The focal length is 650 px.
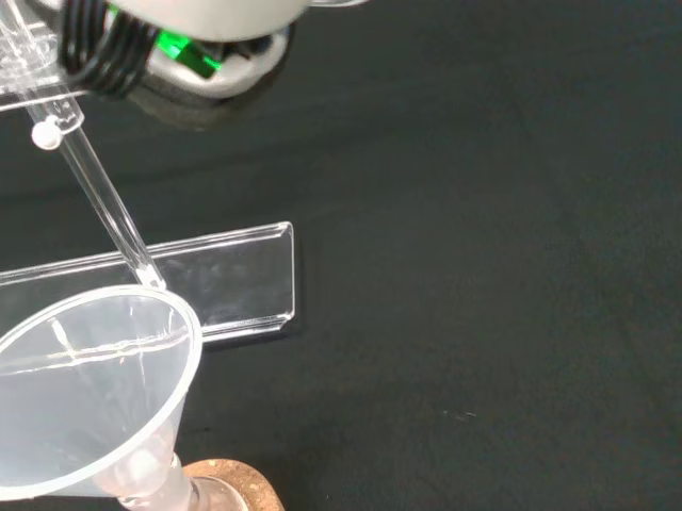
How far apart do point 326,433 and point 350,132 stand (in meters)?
0.30

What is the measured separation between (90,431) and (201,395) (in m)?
0.12

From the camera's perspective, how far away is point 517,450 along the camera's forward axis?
342mm

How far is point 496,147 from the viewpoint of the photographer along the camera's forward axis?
1.709 feet

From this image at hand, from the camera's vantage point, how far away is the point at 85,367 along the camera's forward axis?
291 millimetres

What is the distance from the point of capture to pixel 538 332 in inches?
15.35

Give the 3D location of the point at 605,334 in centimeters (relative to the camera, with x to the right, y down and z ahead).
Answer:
(15.1, 4.5, 38.0)

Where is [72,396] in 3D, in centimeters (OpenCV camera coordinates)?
(-11.9, 6.1, 28.7)

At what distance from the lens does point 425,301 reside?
42.4cm

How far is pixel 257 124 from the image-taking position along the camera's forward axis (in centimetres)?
61.9

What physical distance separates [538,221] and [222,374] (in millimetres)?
238

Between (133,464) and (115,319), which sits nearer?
(133,464)

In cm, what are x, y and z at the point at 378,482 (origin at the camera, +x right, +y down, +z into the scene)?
(1.8, 12.0, 34.5)

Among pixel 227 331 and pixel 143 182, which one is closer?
pixel 227 331

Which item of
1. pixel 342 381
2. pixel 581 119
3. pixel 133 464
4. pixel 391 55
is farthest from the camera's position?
pixel 391 55

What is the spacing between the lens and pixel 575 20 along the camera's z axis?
2.078 feet

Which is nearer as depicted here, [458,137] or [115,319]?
[115,319]

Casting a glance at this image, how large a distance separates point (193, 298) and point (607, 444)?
284 mm

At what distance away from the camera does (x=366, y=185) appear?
520mm

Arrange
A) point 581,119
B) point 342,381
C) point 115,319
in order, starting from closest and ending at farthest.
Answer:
1. point 115,319
2. point 342,381
3. point 581,119

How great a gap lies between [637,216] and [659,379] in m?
0.13

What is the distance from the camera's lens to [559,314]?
39.6 cm

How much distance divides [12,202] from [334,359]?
377mm
